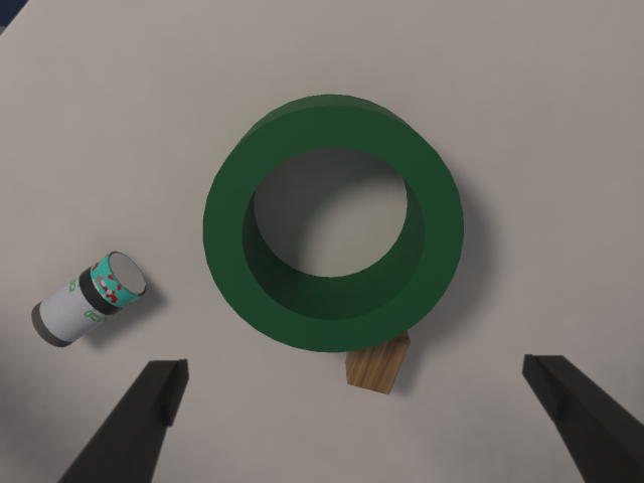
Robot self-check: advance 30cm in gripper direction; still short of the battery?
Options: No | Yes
No
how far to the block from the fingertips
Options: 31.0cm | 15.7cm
15.7cm
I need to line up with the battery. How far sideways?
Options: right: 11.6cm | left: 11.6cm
left: 11.6cm
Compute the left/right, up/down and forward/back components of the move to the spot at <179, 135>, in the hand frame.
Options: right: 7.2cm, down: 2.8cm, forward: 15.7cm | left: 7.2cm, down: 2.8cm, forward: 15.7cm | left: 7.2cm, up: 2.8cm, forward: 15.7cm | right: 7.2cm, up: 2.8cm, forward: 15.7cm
left: 7.2cm, up: 2.8cm, forward: 15.7cm
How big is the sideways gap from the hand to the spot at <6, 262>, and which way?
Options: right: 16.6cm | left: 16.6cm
left: 16.6cm
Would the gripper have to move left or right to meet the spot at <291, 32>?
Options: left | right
left
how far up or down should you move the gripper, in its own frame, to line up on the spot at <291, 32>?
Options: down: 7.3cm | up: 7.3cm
up: 7.3cm
